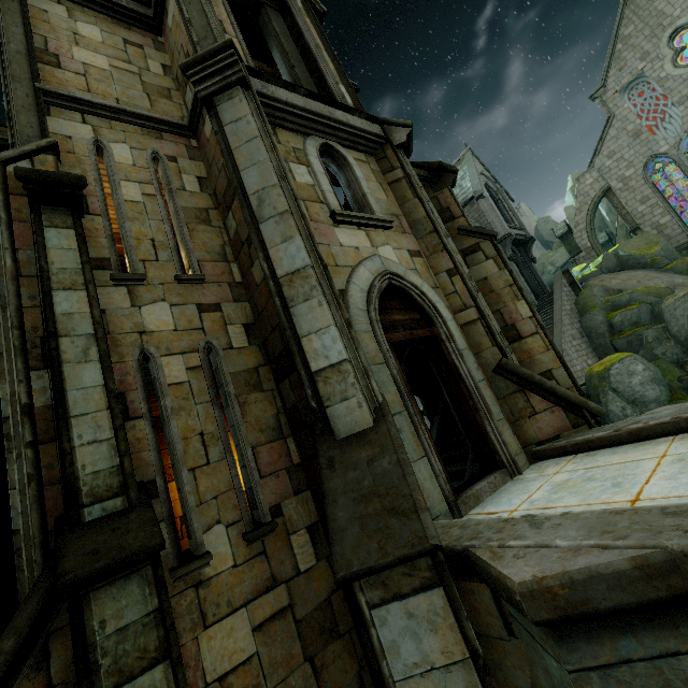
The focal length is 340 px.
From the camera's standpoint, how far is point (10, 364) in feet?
13.5

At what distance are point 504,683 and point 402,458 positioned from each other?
2.13 m

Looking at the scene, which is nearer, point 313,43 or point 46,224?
point 46,224

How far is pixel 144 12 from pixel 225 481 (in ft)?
36.6

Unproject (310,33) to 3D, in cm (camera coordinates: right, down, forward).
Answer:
(-87, -799, 887)

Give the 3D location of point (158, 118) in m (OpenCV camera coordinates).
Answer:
(-3.90, -4.74, 7.23)

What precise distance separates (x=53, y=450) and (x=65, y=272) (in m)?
2.34

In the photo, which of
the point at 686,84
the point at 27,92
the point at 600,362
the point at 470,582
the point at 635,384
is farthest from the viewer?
the point at 686,84

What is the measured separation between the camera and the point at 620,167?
90.7 ft

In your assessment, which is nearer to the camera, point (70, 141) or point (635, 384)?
point (70, 141)

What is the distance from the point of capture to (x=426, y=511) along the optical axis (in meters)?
3.09

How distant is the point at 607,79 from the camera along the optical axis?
90.6ft

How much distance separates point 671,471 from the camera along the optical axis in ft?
11.7

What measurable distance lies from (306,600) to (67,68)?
10.5 meters

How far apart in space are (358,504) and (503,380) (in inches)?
168

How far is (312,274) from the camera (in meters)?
4.54

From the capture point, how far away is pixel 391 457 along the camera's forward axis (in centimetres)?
359

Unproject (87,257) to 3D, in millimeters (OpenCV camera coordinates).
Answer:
(-3619, -1221, 4855)

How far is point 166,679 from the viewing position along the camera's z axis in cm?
320

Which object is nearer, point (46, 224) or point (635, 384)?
point (46, 224)

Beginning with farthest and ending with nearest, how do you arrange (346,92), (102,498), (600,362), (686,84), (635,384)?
(686,84) → (600,362) → (635,384) → (346,92) → (102,498)

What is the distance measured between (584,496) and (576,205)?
34598 millimetres

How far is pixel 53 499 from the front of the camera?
12.3 feet
